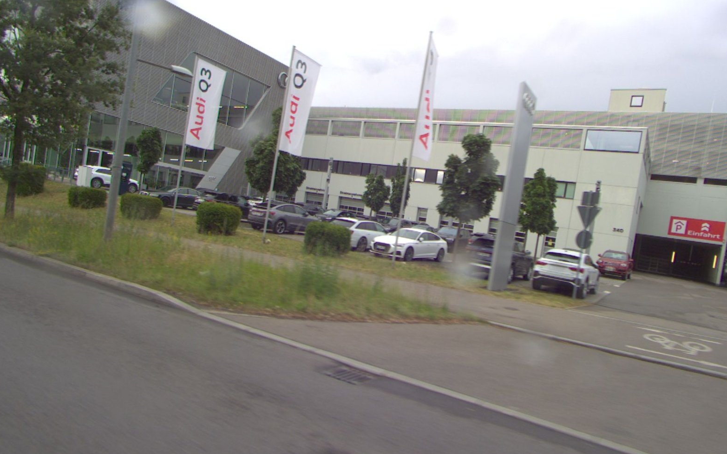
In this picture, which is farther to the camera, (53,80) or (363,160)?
(363,160)

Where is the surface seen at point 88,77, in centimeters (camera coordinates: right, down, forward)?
(-924, -486, 1611)

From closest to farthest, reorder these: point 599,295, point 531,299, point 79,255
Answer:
1. point 79,255
2. point 531,299
3. point 599,295

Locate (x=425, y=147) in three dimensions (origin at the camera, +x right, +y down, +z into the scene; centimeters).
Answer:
(215, -262, 1580)

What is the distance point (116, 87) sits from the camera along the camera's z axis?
15.8 metres

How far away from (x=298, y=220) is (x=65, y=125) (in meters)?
12.4

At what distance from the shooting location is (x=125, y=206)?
23692mm

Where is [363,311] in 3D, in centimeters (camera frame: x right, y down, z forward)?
(1, 139, 780)

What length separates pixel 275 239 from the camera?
2156 centimetres

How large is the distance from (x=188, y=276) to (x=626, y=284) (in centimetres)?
2469

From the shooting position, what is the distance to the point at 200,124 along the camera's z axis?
22.9 meters

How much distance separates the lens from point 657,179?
5596 cm

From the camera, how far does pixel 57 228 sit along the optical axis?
12.5m

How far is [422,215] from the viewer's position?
1983 inches

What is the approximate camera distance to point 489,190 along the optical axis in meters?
19.1

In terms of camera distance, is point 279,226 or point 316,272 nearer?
point 316,272

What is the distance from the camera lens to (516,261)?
689 inches

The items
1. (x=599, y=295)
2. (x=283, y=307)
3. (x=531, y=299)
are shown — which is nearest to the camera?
(x=283, y=307)

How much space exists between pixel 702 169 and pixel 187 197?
5081cm

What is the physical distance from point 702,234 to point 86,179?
56.7 m

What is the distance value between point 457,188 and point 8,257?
15.6 metres

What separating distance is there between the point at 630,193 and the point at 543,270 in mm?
28876
